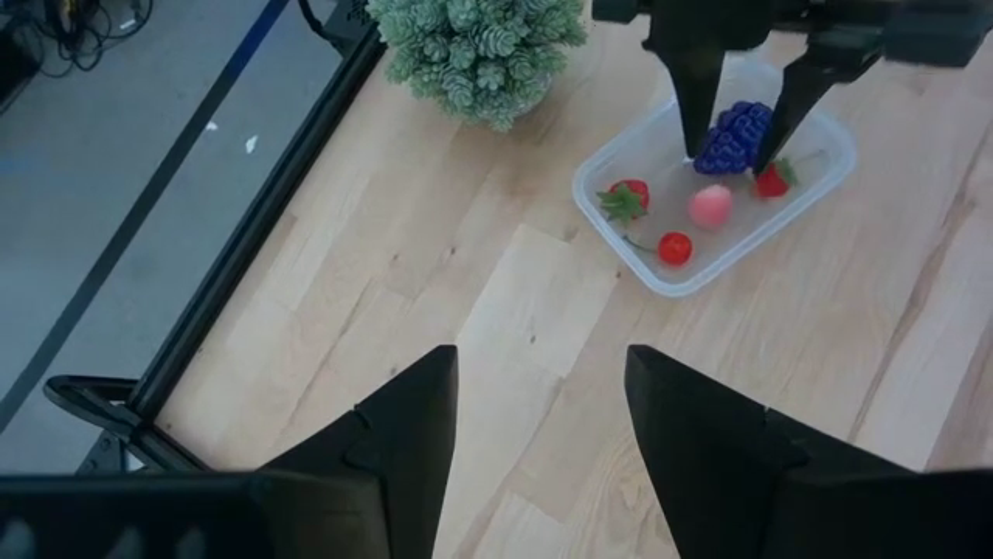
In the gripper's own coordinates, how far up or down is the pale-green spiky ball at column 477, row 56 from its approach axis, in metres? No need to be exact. 0.09 metres up
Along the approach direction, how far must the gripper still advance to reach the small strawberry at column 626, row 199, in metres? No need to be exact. 0.28 metres
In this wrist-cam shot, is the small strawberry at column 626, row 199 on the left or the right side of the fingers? right
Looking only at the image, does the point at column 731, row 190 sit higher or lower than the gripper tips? higher
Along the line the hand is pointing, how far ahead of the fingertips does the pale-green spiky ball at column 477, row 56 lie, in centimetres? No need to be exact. 28 centimetres
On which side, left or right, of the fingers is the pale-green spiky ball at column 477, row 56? left
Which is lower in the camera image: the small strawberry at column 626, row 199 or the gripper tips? the gripper tips
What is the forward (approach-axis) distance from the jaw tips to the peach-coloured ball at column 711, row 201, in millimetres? 272 millimetres
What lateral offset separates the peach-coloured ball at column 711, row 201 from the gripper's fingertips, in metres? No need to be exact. 0.14 metres right
